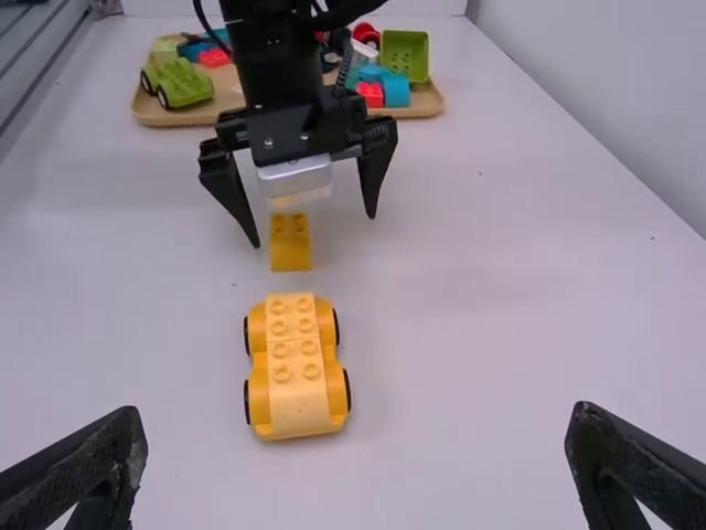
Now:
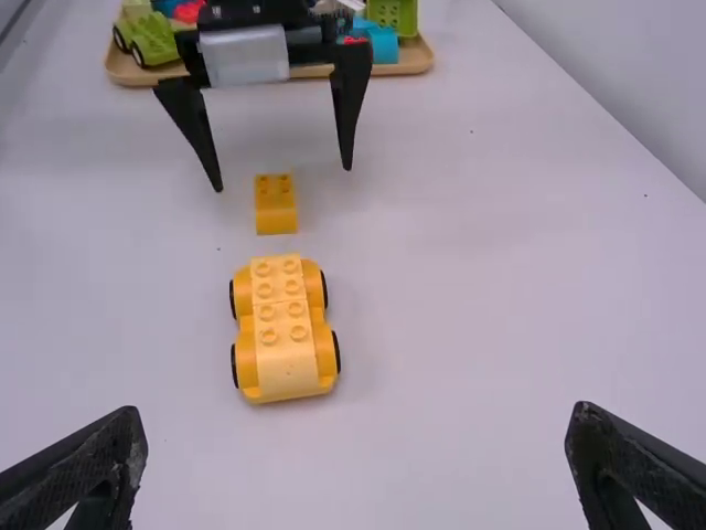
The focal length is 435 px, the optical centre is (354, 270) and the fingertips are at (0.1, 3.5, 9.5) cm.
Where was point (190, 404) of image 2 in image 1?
[201, 439]
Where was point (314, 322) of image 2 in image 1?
[326, 361]
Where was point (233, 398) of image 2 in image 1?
[244, 434]
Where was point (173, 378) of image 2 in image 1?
[186, 412]
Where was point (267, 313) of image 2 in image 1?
[281, 350]
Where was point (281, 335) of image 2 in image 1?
[294, 372]
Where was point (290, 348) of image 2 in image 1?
[302, 386]
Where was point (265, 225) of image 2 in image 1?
[279, 262]
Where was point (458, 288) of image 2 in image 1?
[469, 329]
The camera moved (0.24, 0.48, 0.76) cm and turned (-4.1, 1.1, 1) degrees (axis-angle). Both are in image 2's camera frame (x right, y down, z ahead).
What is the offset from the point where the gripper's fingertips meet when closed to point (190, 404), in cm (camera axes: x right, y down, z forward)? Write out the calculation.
Match in image 1: (201, 439)
Lens distortion: small
Corrected for the turn = (201, 439) rotated by (4.1, -1.1, -1) degrees = (198, 408)
Disparity in x = 198 - 190 = 8 px, too small to triangulate
Depth by eye ≈ 24.9 cm
Right of the camera ≈ -9.5 cm
Down from the camera ≈ 7.8 cm
From the fingertips = (right, down, depth) - fingertips = (-9.5, 7.8, 24.9) - (0.1, 3.5, 9.5) = (-9.6, 4.3, 15.4) cm
Between the fingers? no
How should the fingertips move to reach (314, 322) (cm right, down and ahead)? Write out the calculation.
Match in image 1: (326, 361)
Lens distortion: small
Corrected for the turn = (326, 361) rotated by (4.1, -1.1, -1) degrees = (319, 330)
Disparity in y = 330 - 322 = 8 px, too small to triangulate
Depth by eye ≈ 25.8 cm
Right of the camera = (x - centre x) · depth / focal length = (314 - 354) · 25.8 / 435 = -2.4 cm
Down from the camera = (y - centre y) · depth / focal length = (322 - 270) · 25.8 / 435 = 3.1 cm
From the fingertips = (right, down, depth) - fingertips = (-2.4, 3.1, 25.8) - (0.1, 3.5, 9.5) = (-2.5, -0.4, 16.3) cm
Between the fingers? no
